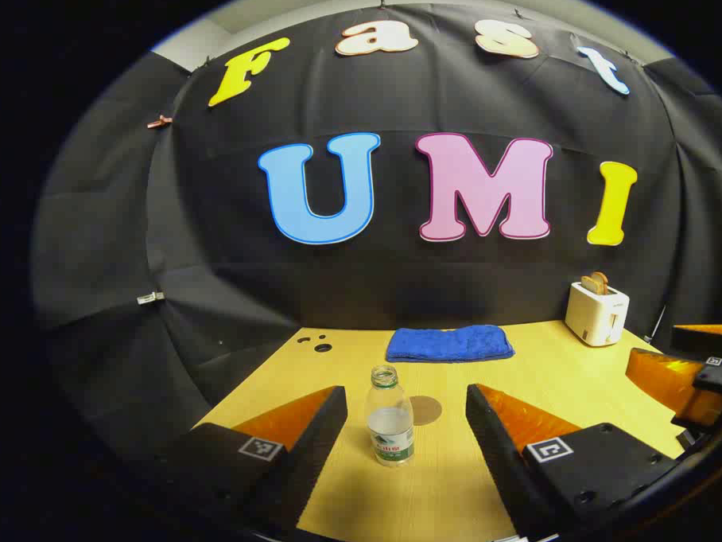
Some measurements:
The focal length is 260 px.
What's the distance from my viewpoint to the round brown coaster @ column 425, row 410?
Roughly 41.9 cm.
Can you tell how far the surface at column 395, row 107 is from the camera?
That's 51.1 cm.
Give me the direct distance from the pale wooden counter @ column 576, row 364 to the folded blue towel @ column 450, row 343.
Around 35.1 cm.
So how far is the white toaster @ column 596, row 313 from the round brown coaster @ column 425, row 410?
Around 53.0 cm.
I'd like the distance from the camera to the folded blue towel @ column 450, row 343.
It's 61.8 cm away.
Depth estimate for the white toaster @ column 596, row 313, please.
Roughly 44.6 cm from the viewpoint.
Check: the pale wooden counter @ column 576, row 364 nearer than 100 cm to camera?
Yep.
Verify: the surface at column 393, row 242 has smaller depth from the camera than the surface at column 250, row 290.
Yep.
